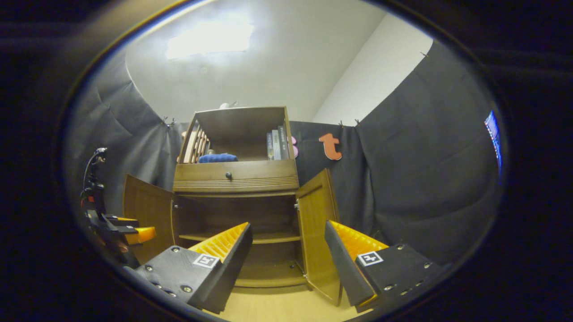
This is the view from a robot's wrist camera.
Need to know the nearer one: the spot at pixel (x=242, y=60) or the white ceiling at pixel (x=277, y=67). spot at pixel (x=242, y=60)
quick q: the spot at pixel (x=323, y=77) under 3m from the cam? Yes.
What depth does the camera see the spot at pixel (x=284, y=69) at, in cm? 178.7
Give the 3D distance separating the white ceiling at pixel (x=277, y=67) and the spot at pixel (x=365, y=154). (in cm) 190.5
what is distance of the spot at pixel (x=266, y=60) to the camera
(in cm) 158.9
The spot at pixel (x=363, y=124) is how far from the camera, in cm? 128.8
